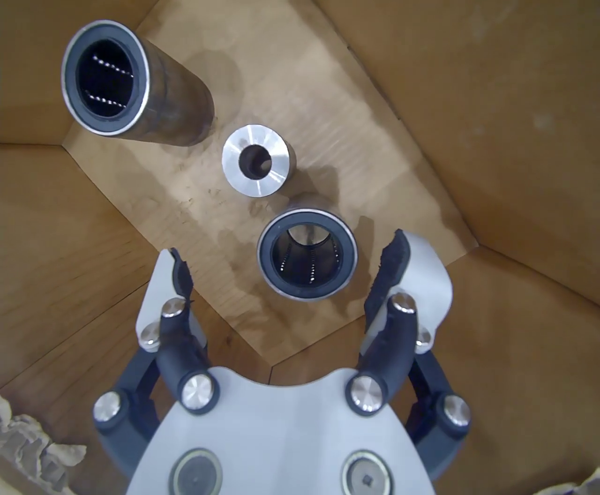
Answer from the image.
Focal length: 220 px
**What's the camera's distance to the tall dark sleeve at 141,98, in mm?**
Approximately 96 millimetres.

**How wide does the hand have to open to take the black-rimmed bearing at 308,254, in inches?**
My estimate is 2 inches.

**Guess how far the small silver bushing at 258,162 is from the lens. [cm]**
Maybe 14 centimetres.

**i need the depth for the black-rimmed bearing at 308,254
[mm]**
It's roughly 161 millimetres from the lens.

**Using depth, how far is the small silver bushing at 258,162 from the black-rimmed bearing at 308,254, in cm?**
About 7 centimetres.

